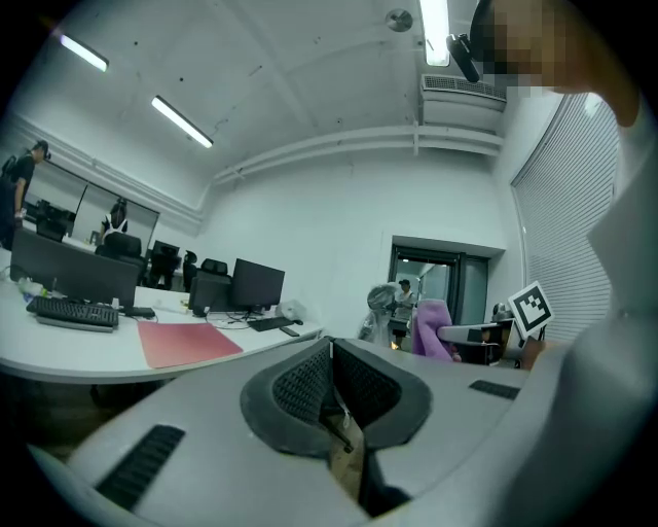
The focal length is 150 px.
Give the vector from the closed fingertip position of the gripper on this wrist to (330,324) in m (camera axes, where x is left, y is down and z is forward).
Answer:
(0.004, 0.584, 1.435)

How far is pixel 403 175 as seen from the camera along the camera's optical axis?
1609 mm

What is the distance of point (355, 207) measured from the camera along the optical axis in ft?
5.73

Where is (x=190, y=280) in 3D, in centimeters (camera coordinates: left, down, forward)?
(196.3, 24.5, 175.8)

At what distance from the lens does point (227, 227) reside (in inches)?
104.30

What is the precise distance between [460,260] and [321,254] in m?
1.54

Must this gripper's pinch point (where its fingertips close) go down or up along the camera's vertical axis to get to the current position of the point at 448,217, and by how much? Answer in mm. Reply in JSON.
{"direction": "up", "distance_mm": 514}

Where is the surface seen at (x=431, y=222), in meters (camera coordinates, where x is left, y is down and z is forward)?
(-1.018, -0.406, 1.384)

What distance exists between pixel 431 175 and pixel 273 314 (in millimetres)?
2342

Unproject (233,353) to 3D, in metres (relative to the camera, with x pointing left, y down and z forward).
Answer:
(0.459, 0.432, 0.613)

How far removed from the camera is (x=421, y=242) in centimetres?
146.2

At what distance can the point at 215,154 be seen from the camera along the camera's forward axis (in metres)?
2.48

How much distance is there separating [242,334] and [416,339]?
38.93 inches

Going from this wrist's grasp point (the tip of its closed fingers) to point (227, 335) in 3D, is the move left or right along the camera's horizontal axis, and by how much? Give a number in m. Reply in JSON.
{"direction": "left", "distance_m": 0.612}

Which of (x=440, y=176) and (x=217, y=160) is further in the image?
(x=217, y=160)

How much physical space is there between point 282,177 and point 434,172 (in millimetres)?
2272

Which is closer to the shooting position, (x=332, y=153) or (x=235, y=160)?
(x=332, y=153)

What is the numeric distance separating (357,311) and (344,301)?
16.2 cm

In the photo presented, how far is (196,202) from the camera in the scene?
8.909 ft

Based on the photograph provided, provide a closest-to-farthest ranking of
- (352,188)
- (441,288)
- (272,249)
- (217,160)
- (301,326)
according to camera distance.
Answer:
(301,326)
(441,288)
(352,188)
(272,249)
(217,160)

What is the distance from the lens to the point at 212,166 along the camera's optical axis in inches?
110.33

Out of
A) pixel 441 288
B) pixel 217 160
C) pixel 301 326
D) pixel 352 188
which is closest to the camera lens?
pixel 301 326

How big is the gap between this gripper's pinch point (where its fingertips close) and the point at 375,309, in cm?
78.2

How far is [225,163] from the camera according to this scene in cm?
274.4

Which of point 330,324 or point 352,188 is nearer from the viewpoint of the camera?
point 330,324

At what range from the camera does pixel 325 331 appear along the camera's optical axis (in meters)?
1.54

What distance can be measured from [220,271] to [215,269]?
0.270ft
